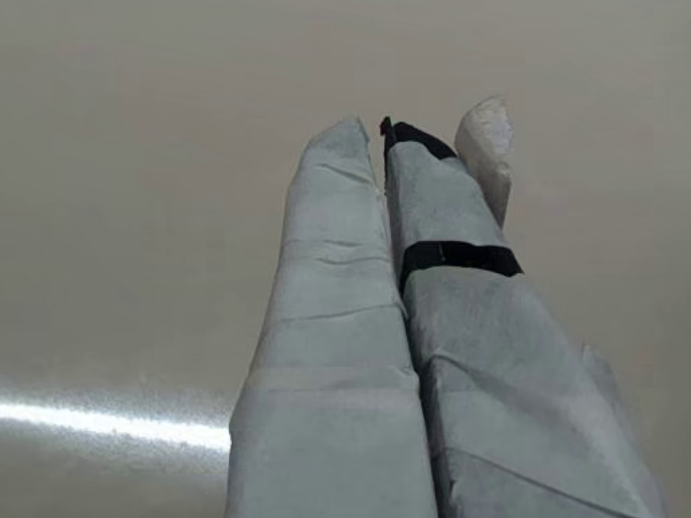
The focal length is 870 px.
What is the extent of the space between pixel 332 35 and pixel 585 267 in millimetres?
104

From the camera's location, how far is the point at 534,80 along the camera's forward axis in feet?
0.86

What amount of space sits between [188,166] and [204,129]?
0.01 m

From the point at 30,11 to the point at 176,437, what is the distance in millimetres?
145

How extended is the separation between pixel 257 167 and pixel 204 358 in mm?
57

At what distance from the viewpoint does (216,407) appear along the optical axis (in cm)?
21.4

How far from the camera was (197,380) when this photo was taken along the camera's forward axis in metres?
0.22

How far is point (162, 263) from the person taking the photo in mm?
229

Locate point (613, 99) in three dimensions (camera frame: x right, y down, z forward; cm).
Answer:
(8.1, -4.8, 26.1)

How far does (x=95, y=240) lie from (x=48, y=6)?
8.7 cm

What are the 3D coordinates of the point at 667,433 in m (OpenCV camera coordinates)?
(0.079, 0.042, 0.218)

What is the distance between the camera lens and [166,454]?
209mm

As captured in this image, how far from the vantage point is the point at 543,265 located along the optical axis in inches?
9.25

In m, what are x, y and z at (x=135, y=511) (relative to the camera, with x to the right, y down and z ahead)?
(-0.048, 0.058, 0.203)

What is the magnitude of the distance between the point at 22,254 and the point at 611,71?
0.594 ft

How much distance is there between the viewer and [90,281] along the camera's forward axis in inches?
8.90

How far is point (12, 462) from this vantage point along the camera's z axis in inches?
8.11

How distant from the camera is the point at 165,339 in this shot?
0.22 meters
